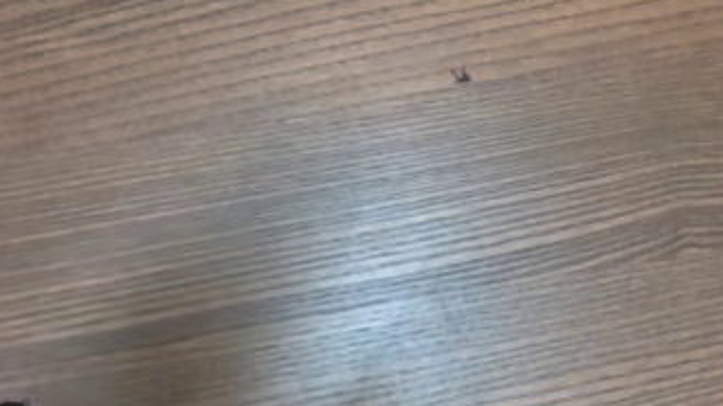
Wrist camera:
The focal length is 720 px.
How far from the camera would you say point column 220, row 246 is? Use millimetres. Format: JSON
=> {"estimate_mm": 316}
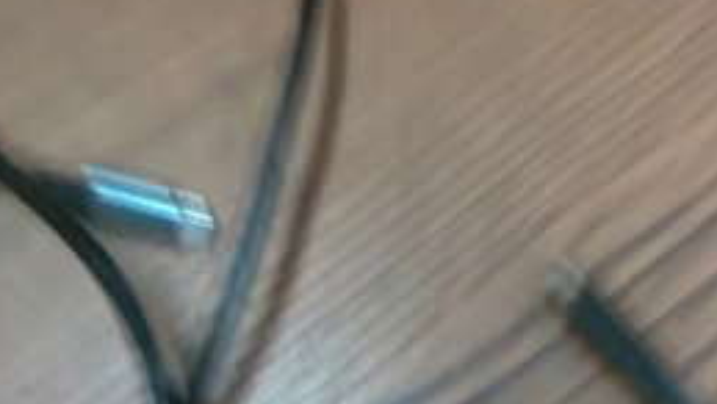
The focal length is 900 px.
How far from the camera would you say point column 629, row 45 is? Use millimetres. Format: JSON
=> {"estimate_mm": 204}
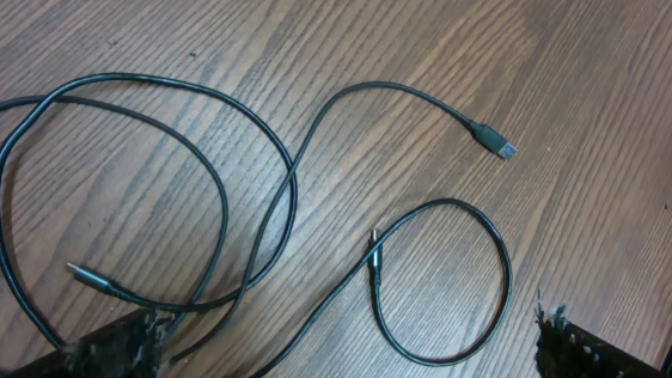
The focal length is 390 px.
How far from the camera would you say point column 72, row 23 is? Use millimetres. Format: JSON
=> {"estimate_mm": 267}
